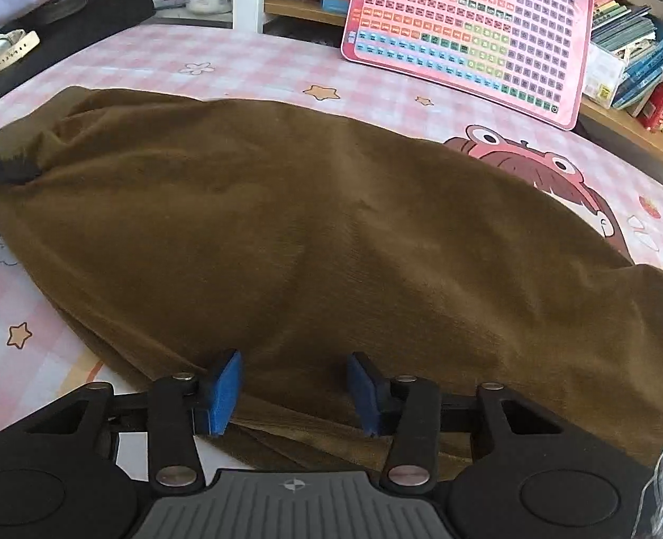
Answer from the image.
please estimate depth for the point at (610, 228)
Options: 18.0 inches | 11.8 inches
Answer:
11.8 inches
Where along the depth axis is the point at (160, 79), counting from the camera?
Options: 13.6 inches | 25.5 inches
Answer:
13.6 inches
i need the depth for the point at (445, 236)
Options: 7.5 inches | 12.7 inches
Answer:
7.5 inches
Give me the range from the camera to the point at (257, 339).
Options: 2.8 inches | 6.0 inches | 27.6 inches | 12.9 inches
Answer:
6.0 inches
